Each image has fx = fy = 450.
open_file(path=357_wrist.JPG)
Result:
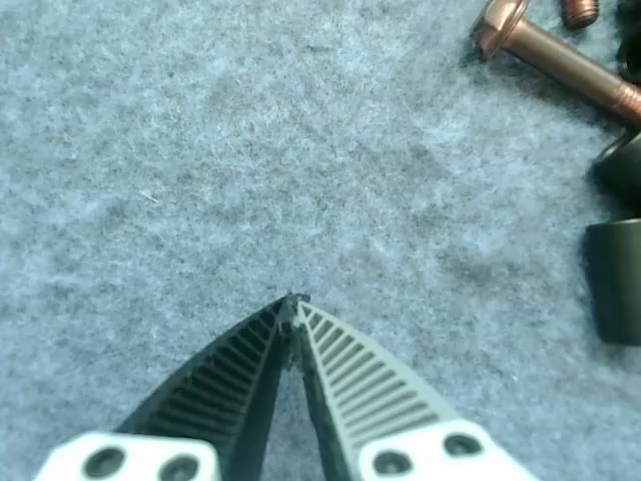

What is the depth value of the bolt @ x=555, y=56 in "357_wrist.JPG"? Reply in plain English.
133 mm, roughly.
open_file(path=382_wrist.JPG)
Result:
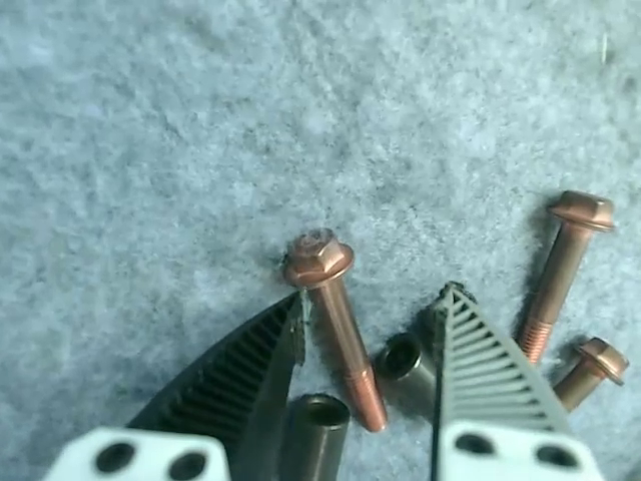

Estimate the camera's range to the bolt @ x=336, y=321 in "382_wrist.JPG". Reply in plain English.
It's 131 mm away.
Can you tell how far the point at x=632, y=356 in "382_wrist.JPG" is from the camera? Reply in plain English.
Roughly 191 mm from the viewpoint.
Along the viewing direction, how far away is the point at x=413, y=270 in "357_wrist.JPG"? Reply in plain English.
Depth: 137 mm.
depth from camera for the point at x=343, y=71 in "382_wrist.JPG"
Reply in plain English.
Estimated at 125 mm.
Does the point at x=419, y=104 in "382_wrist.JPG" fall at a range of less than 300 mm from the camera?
yes
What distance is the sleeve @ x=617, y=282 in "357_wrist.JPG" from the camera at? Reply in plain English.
Approximately 124 mm.
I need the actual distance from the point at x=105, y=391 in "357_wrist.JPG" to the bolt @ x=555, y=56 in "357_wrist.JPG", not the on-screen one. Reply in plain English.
I'd say 166 mm.
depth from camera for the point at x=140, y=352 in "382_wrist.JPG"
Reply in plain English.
It's about 125 mm away.
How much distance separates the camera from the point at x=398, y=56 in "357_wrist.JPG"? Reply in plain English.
144 mm, roughly.
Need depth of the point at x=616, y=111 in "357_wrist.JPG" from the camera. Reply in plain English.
Roughly 136 mm from the viewpoint.
